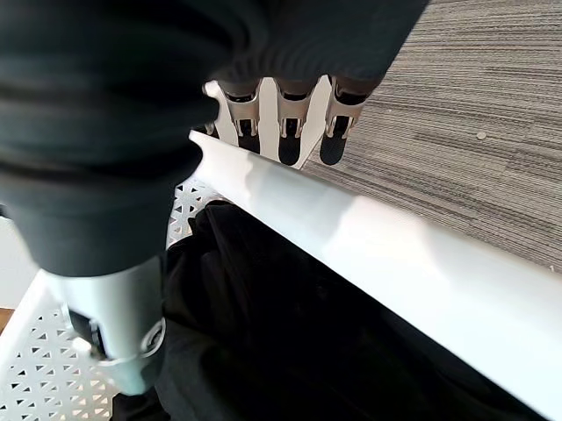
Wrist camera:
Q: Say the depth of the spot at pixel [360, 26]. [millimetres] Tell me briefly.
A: The spot at pixel [360, 26] sits about 61 millimeters away.
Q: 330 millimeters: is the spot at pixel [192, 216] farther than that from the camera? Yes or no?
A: No
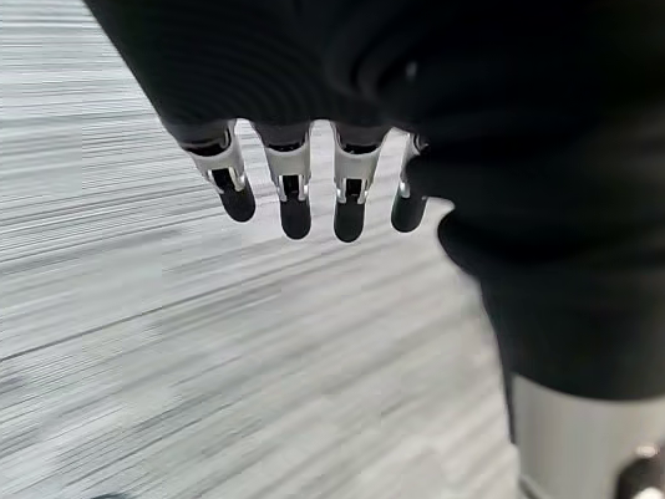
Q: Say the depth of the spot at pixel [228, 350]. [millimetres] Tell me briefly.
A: The spot at pixel [228, 350] sits about 576 millimeters away.
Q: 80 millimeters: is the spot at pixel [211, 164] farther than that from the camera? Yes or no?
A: Yes
